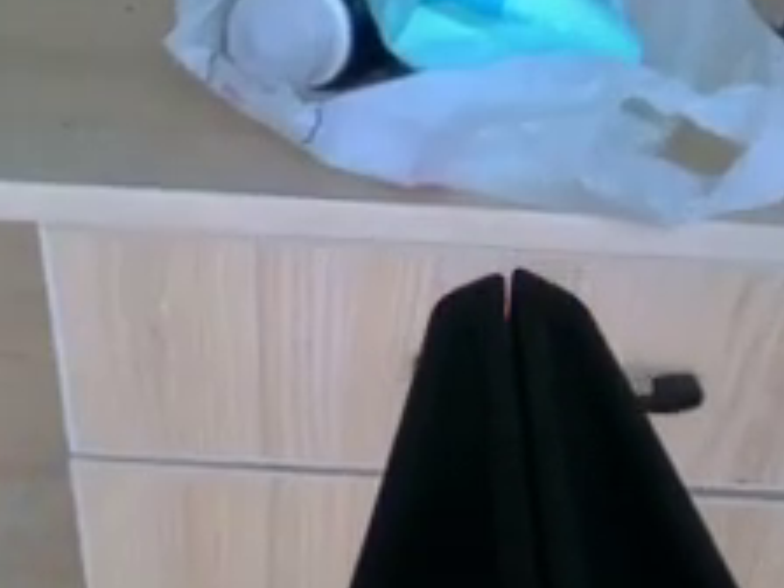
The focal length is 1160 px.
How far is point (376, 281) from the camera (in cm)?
49.4
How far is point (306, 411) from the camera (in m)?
0.54
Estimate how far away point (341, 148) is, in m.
0.45
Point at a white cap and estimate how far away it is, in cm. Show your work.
Pixel: (292, 26)
Endpoints: (225, 29), (351, 29)
Span in the image = 351 - 225 = 126 px
Physical span ~ 5.6 cm
Depth = focal length * physical span / span in the image = 1160 * 5.6 / 126 = 51.6 cm
